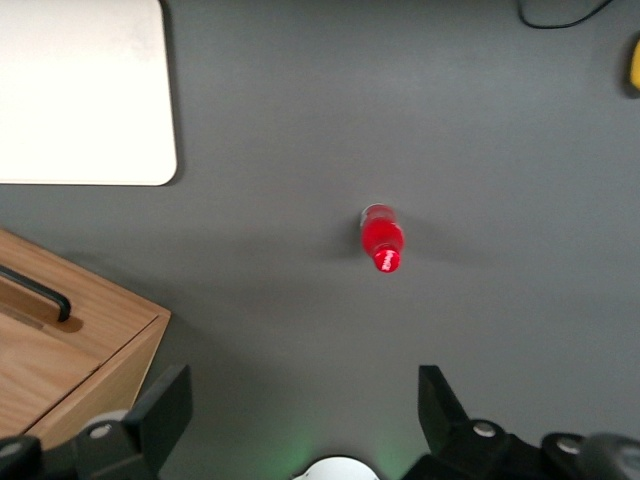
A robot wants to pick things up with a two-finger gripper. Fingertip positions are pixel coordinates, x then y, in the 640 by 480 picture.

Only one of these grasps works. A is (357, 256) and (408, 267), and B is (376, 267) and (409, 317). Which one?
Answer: A

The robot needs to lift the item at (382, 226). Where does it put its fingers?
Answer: [[356, 242], [415, 258]]

